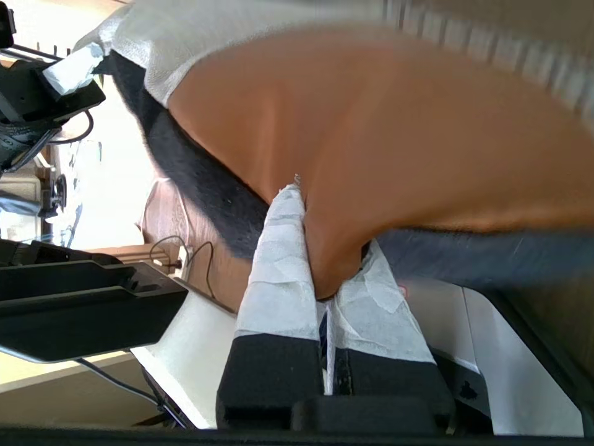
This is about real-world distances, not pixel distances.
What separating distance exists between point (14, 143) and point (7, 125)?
0.021 m

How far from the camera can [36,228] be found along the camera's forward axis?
3.067m

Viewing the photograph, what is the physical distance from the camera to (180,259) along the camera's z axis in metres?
1.541

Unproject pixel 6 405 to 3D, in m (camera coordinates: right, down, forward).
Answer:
(-0.732, 0.459, 0.955)

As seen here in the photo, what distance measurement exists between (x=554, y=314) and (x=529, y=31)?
1.525 ft

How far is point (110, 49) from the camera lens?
33.2 cm

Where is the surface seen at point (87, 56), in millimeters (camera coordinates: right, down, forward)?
(-182, -145, 337)

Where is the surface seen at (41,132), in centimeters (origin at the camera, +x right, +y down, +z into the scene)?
(-25.6, -9.1, 38.5)

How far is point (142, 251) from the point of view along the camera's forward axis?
160.4cm

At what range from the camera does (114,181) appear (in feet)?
7.129

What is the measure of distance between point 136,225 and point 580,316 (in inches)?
71.19

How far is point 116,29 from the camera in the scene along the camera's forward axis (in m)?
0.323

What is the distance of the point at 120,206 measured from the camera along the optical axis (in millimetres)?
2103

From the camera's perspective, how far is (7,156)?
0.410 metres

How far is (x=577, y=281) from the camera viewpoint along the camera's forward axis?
63.0cm
